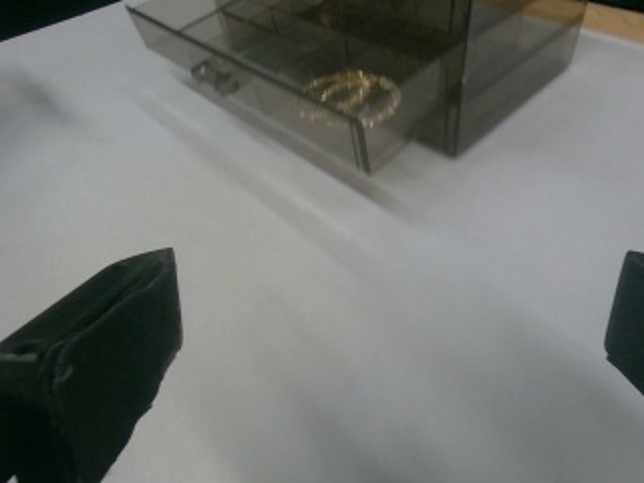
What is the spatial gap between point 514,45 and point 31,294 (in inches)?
11.06

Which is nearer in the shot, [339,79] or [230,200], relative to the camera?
[230,200]

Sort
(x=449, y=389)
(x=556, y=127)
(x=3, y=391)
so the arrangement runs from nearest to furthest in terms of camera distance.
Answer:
(x=3, y=391) < (x=449, y=389) < (x=556, y=127)

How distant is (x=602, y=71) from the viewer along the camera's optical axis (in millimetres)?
287

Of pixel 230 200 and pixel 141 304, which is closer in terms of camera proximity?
pixel 141 304

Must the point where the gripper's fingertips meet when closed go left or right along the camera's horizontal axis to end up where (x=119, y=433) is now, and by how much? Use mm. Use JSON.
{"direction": "left", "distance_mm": 46}

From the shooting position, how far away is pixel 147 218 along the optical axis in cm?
25.2

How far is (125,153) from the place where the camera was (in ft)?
0.976

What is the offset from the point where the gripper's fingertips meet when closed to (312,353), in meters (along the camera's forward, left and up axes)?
(0.071, 0.019, -0.040)

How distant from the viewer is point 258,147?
0.281m

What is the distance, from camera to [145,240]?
0.240 metres

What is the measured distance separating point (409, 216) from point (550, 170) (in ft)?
0.277

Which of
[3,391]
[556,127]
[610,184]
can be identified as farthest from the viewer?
[556,127]

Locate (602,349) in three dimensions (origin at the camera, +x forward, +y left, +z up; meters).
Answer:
(0.165, -0.110, -0.042)

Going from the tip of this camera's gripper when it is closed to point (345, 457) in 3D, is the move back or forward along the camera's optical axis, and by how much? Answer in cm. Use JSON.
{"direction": "forward", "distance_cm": 4.3}

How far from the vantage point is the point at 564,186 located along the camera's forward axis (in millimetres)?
223

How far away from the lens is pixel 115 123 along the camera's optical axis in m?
0.325

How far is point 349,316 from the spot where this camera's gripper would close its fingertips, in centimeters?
8.4

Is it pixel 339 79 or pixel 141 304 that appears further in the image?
pixel 339 79

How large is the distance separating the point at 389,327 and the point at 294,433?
5.7 centimetres

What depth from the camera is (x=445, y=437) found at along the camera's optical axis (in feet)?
0.502

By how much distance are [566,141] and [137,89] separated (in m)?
0.315

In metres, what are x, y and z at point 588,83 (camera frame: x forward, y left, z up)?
(0.280, -0.178, 0.106)

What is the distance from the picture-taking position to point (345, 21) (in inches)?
9.80

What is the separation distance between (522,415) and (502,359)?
0.073 feet

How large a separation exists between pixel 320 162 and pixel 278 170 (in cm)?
2.6

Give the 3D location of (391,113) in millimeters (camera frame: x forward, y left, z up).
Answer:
(193, -31, 57)
